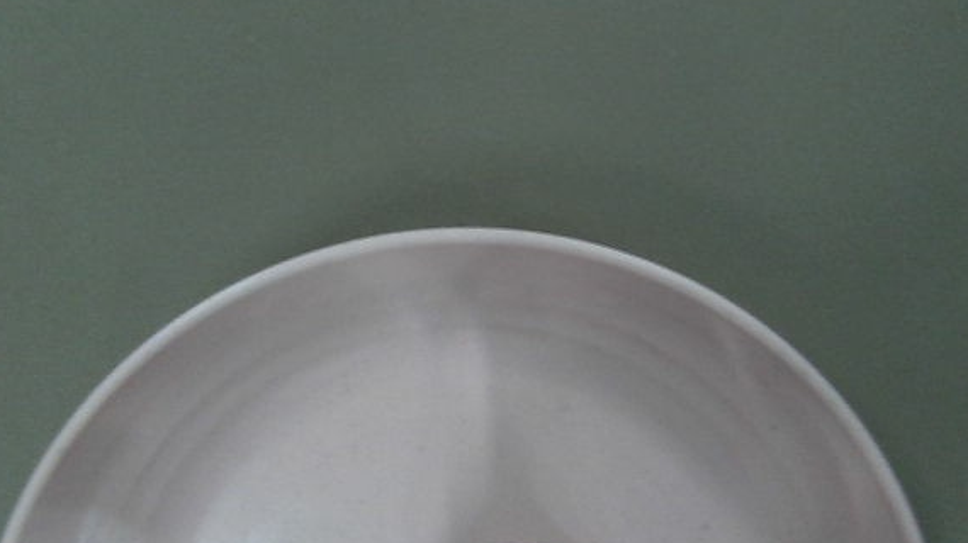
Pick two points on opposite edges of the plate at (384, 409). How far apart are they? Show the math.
Actual size ≈ 17.8 cm
Edge pixels: (33, 478), (892, 478)
Size in pixels = 892 − 33 = 859 px
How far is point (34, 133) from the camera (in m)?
0.184
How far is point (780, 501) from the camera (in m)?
0.177
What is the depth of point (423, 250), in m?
0.164
